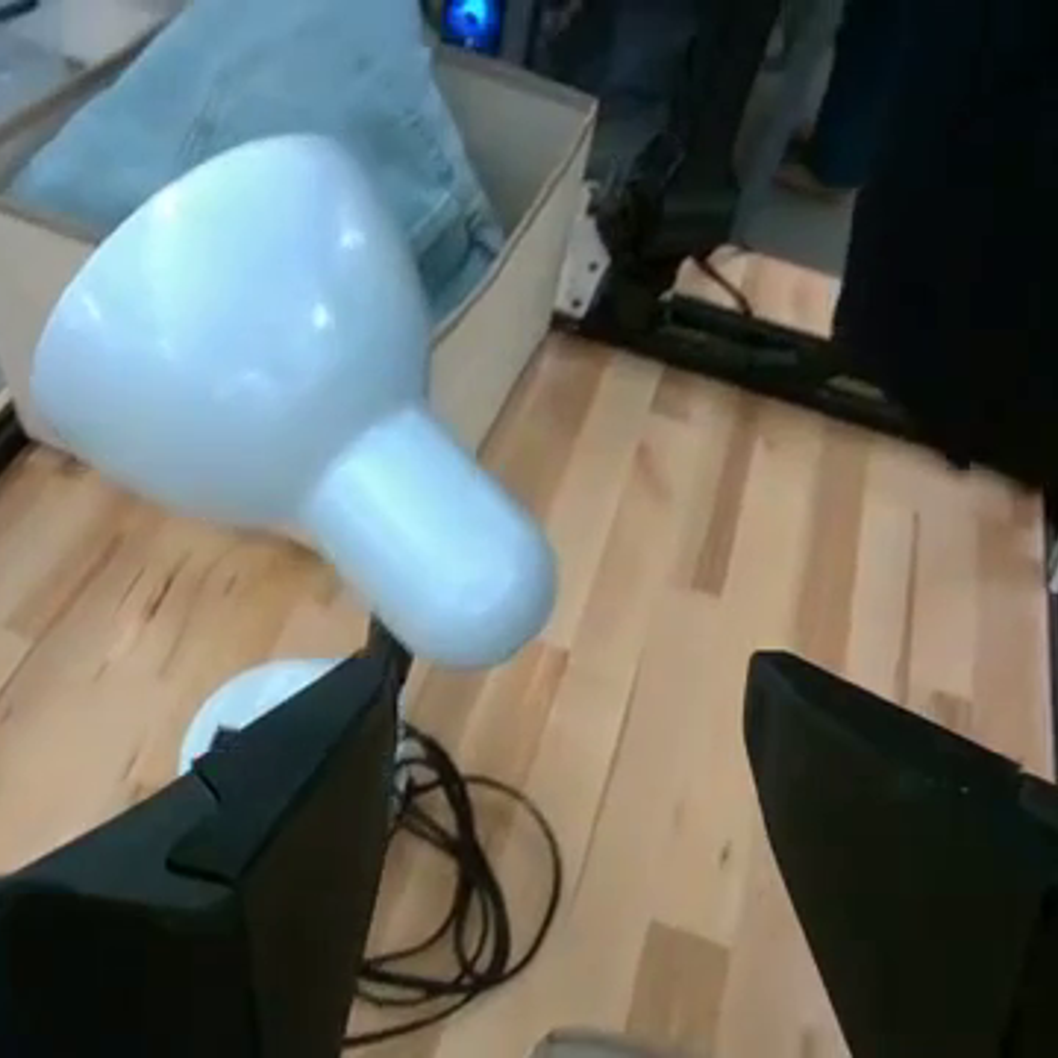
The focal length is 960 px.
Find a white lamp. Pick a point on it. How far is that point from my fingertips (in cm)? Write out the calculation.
Where the fingertips would meet: at (573, 706), depth ≈ 11.0 cm
White lamp: at (230, 362), depth ≈ 25.7 cm
Forward = object depth - fingertip depth = 25.7 - 11.0 = 14.7 cm
Right of the fingertips ≈ -7.9 cm
Down from the fingertips ≈ -6.7 cm
Total distance = √(forward² + right² + down²) = √(14.7² + (-7.9)² + (-6.7)²) = 18.0 cm
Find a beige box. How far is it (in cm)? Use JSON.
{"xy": [524, 119], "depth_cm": 64.9}
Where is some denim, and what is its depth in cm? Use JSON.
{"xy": [263, 69], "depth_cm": 54.9}
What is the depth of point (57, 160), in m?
0.536
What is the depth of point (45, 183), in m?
0.530
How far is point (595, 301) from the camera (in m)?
0.807
